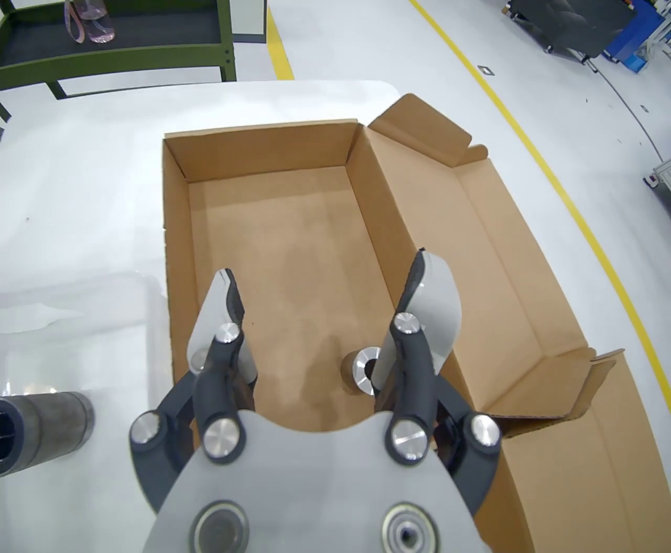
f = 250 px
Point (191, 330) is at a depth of 21.3 centimeters.
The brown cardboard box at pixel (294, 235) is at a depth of 29.4 centimeters.
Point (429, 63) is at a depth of 165.5 centimeters.
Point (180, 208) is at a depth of 25.2 centimeters.
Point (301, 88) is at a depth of 39.1 centimeters.
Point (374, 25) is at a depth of 173.8 centimeters.
